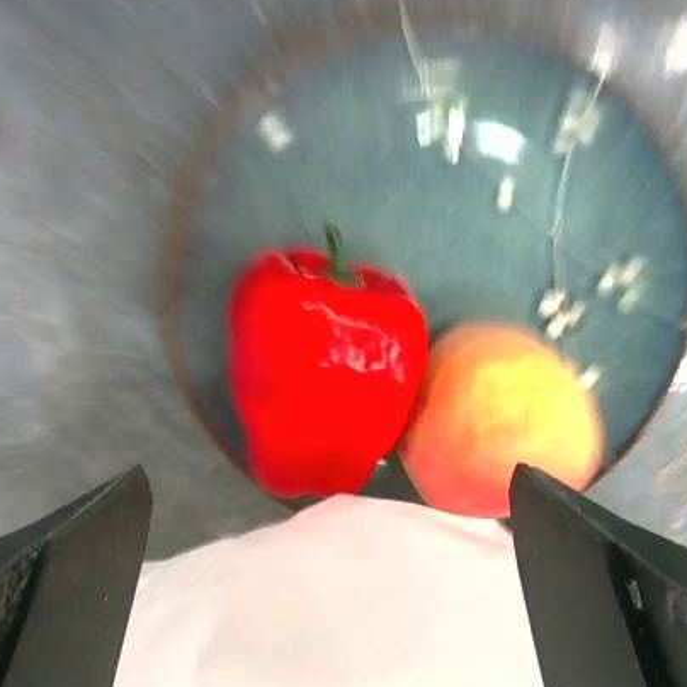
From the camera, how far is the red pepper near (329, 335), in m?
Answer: 0.225
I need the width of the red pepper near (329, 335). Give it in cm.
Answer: 7.1
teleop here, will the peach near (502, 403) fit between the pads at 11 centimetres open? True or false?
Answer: True
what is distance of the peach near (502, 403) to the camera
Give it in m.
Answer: 0.236
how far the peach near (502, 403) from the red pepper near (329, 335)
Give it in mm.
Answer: 66
